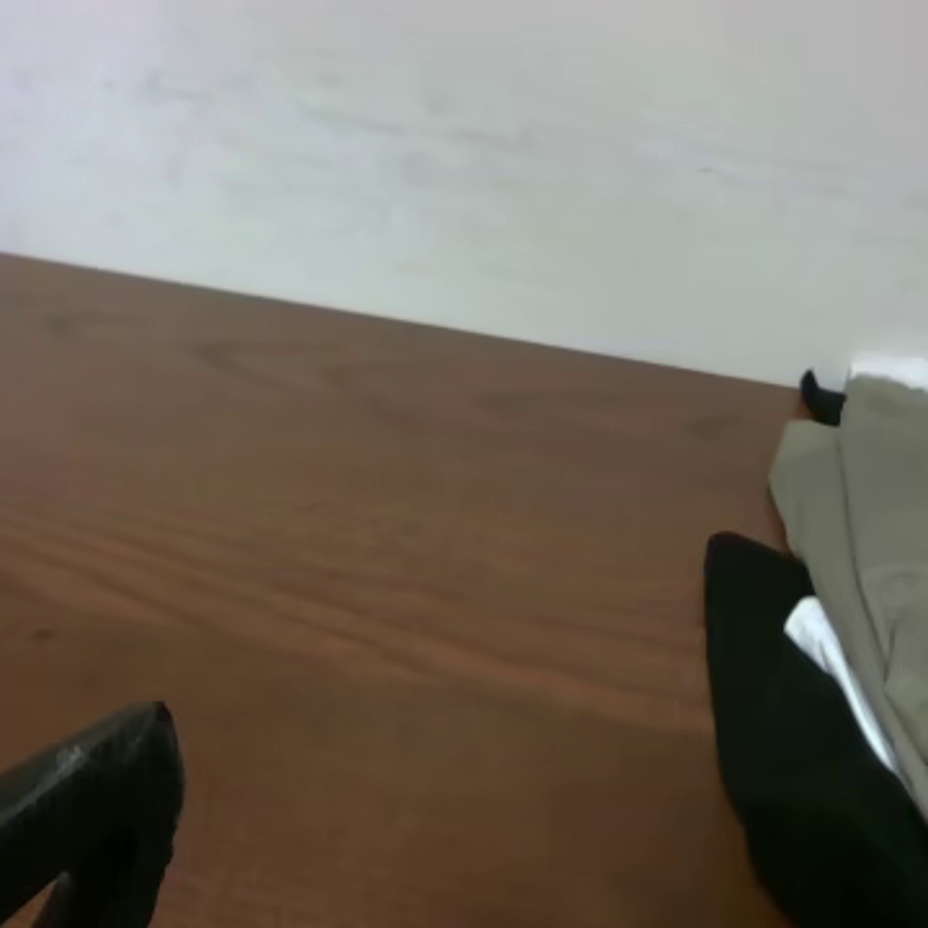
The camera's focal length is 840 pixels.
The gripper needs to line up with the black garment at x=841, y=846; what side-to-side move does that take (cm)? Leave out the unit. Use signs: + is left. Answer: -8.5
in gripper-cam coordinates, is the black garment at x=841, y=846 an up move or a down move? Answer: down
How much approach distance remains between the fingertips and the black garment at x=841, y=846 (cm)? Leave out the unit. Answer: 12.8
